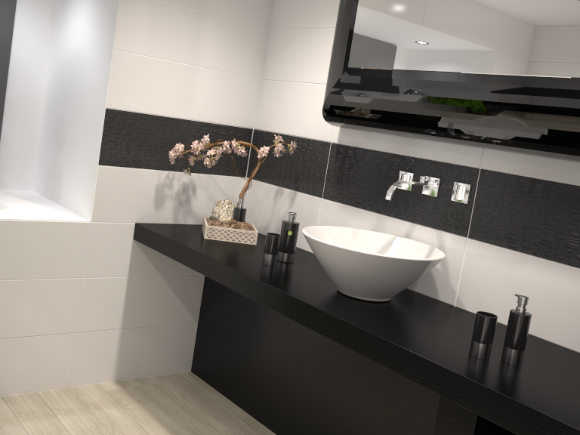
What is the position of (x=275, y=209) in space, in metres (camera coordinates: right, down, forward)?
(-0.08, -0.04, 3.59)

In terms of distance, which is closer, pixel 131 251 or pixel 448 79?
pixel 448 79

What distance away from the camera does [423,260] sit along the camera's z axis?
2.40 m

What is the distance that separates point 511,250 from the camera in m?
2.53

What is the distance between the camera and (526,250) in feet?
8.15

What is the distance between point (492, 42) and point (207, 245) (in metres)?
1.54

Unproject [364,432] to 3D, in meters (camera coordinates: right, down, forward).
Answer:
(0.30, 0.88, 2.81)

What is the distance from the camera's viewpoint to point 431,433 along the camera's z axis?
256cm

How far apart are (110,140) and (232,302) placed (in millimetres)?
1047

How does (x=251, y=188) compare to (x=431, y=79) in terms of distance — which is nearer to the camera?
(x=431, y=79)

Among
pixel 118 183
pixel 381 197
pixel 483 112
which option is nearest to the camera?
pixel 483 112

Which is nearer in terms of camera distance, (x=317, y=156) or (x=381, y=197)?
(x=381, y=197)

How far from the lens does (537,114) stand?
220cm

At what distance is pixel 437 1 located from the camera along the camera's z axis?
2.48 m

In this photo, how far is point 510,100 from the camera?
2.26 metres

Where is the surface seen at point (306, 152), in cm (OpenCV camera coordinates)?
(9, -33, 341)

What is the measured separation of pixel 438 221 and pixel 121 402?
1.76m

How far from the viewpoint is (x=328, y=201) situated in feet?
10.7

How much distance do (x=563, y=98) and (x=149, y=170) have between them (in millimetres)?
2035

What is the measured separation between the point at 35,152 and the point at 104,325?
1.15 m

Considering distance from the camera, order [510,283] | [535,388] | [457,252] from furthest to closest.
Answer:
[457,252] > [510,283] > [535,388]

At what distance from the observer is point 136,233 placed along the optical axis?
11.1ft

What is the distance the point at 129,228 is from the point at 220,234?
482mm
